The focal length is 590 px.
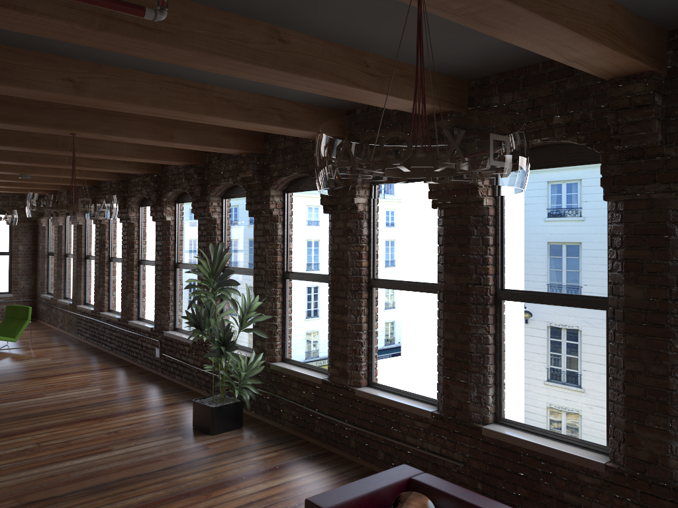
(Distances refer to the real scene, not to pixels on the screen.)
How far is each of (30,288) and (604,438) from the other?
48.0ft

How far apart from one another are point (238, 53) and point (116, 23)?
2.24ft

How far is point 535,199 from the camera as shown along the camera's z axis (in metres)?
4.43

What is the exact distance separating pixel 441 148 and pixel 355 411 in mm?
4298

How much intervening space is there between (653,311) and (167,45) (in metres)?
3.22

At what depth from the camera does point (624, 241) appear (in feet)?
12.2

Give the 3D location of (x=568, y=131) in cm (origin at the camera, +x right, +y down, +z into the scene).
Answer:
(156, -65, 399)

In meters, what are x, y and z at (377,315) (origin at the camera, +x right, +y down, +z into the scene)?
(0.37, 0.86, 5.68)

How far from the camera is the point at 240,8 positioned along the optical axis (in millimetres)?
3210

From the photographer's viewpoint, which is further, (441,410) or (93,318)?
(93,318)

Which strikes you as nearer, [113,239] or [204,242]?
[204,242]

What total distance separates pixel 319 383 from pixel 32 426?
3.34m

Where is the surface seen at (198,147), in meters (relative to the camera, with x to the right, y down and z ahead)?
(-1.54, -0.87, 6.41)

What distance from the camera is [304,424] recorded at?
625cm

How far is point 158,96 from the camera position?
4517mm

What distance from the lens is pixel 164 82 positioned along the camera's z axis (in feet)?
14.9

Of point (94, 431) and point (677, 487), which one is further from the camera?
point (94, 431)

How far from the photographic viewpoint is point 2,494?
4.85m

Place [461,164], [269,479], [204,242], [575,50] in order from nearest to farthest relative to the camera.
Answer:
[461,164] → [575,50] → [269,479] → [204,242]

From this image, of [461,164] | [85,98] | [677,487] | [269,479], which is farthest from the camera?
[269,479]

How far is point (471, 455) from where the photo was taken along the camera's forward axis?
15.1ft

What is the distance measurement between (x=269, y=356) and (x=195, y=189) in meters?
2.54

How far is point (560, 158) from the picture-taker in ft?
13.9
